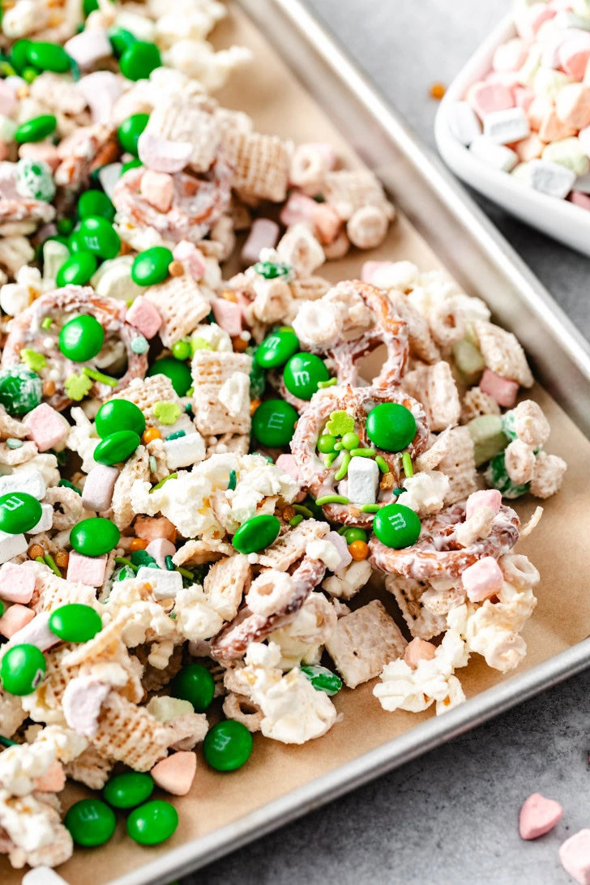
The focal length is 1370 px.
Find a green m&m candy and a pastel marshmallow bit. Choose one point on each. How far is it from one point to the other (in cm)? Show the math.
Green m&m candy: at (75, 622), depth: about 33.0 cm
Pastel marshmallow bit: at (549, 178), depth: about 39.9 cm
Offset across the image: about 17.5 cm
Depth offset = 39.9 - 33.0 = 6.9 cm
Total distance = sqrt(offset across the image^2 + depth offset^2) = sqrt(17.5^2 + 6.9^2) = 18.8 cm
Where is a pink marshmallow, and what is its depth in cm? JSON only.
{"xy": [163, 153], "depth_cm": 39.6}
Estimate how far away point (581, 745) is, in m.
0.360
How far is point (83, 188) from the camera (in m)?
0.416
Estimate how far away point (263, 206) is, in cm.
43.4
